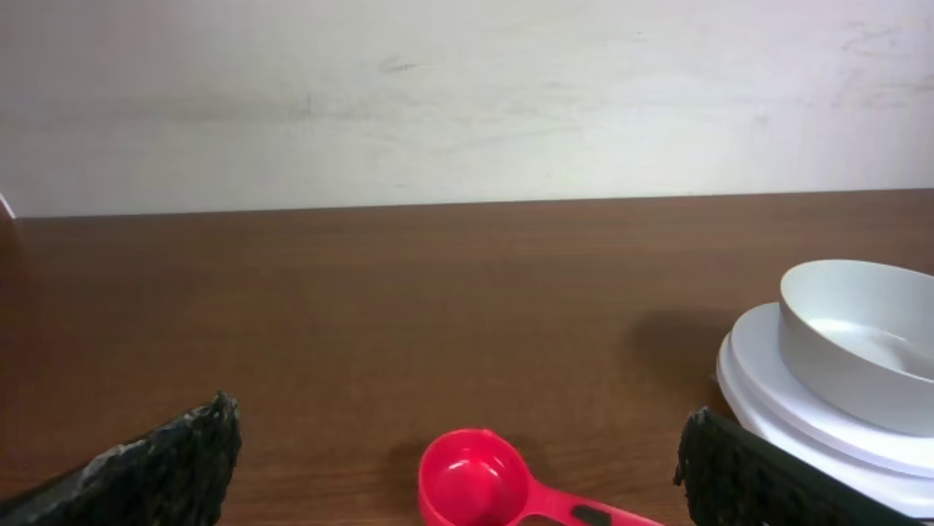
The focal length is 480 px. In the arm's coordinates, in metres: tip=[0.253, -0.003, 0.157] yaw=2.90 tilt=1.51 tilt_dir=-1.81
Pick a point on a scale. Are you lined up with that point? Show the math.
Scale: pixel (817, 395)
Spot straight below the gripper: below the image
Gap right in the image ≈ 0.195 m
Gap up in the image ≈ 0.129 m
Image right, in the arm's axes = (cos(yaw), sin(yaw)) = (cos(2.90), sin(2.90)) = (-0.971, 0.239)
Image up, in the arm's axes = (-sin(yaw), cos(yaw)) = (-0.239, -0.971)
Move = gap right × image right + gap up × image up = 0.195 × (-0.971, 0.239) + 0.129 × (-0.239, -0.971) = (-0.220, -0.079) m
New position = tip + move = (0.253, -0.003) + (-0.220, -0.079) = (0.033, -0.082) m
Length of the move = √((-0.220)² + (-0.079)²) = 0.234 m
Lined up (within 0.02 m)? 0.234 ≥ 0.02, so no
